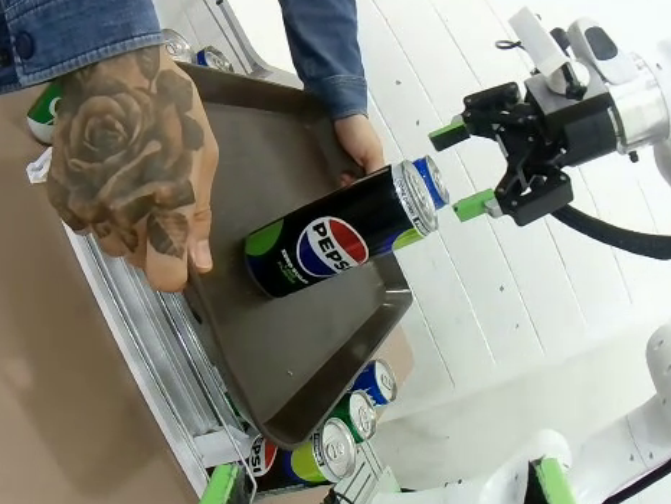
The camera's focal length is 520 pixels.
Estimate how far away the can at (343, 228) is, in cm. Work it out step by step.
True span ≈ 15.3 cm
Edges: (249, 272), (429, 190)
Span in the image = √((429 - 249)² + (272 - 190)²) = 198 px
Depth = focal length × true span / span in the image = 520 × 15.3 / 198 = 40.2 cm
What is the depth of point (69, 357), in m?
0.41
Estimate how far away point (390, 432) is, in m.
2.09
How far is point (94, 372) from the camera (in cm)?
42.3
